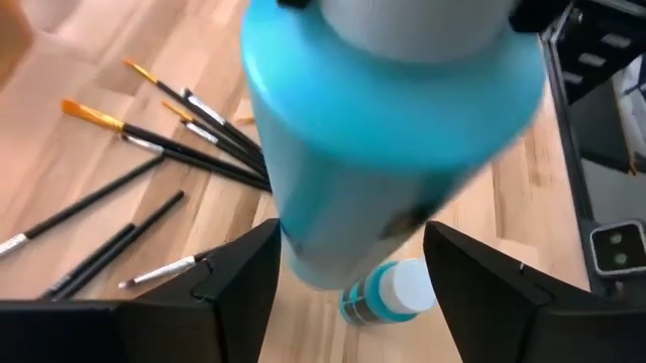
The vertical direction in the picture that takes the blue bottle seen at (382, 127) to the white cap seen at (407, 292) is down.
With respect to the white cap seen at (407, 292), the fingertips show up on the left side of the frame.
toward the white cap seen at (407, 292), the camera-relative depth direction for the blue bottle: farther
